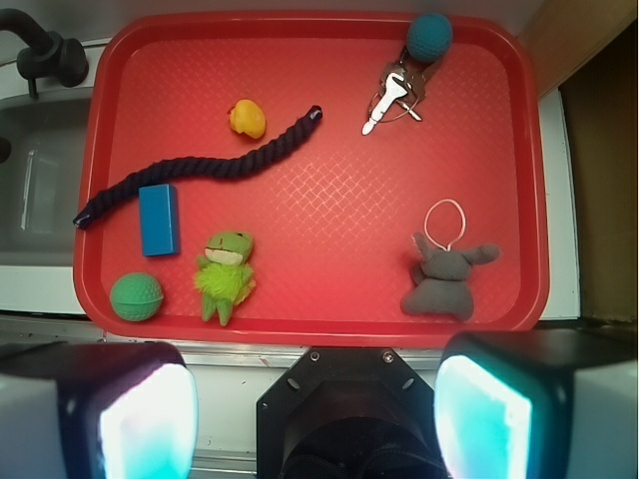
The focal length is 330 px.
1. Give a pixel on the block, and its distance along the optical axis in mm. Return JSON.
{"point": [161, 221], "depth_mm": 284}
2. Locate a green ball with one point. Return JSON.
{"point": [136, 295]}
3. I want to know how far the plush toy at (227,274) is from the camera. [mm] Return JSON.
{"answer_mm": 266}
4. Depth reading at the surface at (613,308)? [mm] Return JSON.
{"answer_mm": 255}
